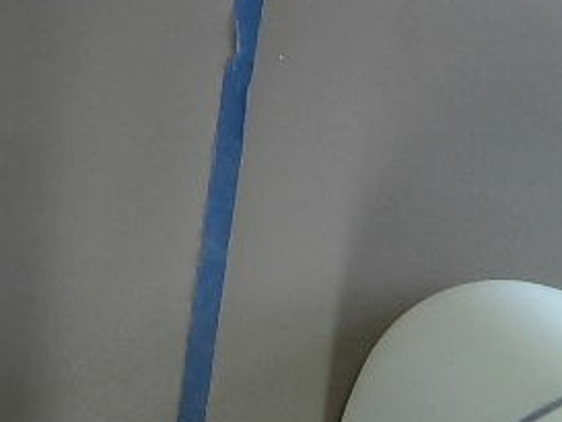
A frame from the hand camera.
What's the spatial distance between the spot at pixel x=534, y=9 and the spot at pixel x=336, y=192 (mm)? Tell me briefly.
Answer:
Roughly 94 millimeters in a straight line.
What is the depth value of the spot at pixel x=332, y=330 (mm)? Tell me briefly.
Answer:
Roughly 350 millimeters.
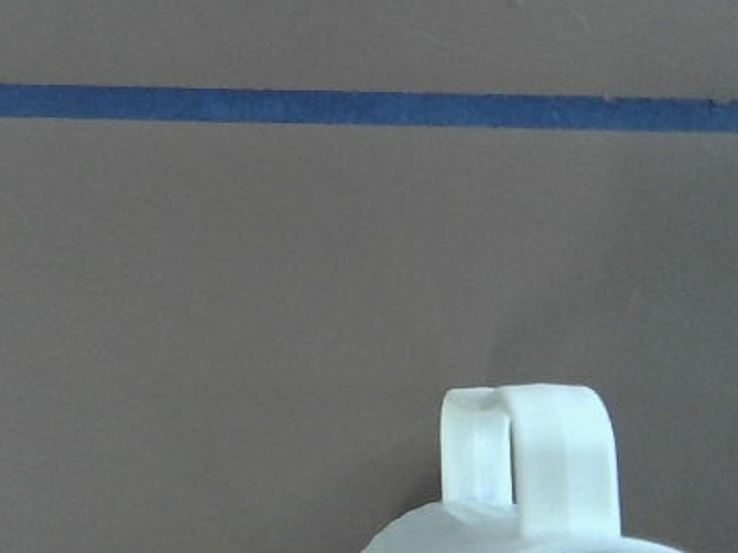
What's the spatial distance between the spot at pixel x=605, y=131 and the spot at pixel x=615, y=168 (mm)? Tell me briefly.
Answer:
Roughly 12 millimeters in a straight line.
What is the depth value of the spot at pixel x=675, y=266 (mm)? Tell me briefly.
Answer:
Roughly 256 millimeters.
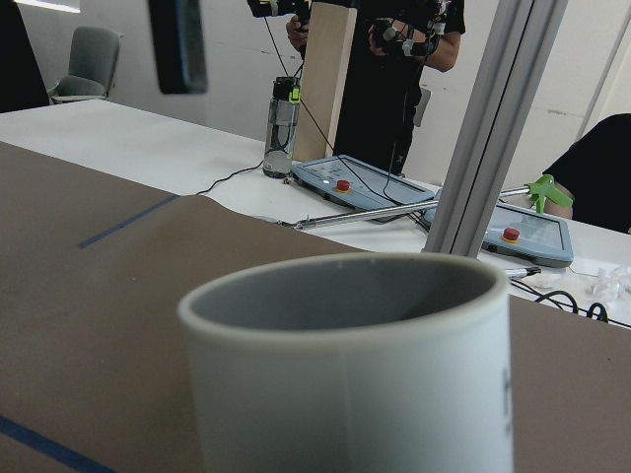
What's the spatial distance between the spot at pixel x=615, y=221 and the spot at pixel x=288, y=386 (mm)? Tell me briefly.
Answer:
Roughly 1583 millimeters in a straight line.
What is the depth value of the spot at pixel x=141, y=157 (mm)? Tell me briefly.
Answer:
Roughly 1098 millimeters.
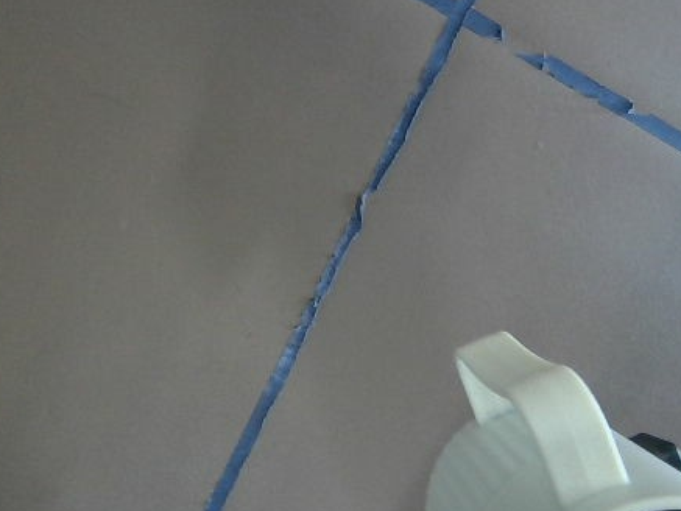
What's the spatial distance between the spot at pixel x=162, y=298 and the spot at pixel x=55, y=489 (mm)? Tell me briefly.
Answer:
Roughly 126 millimeters in a straight line.
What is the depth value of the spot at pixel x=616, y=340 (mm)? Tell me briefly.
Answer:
Roughly 477 millimeters.
